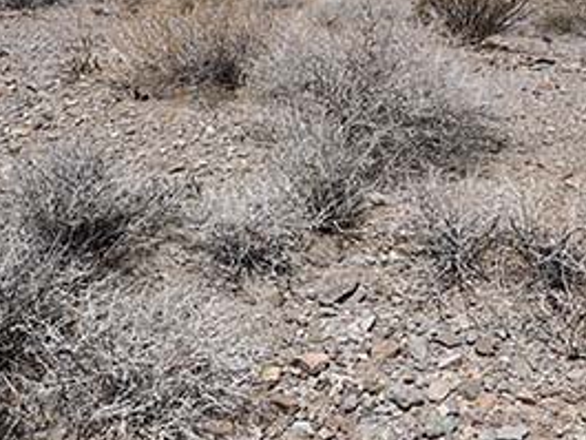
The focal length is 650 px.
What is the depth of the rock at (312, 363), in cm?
228.5
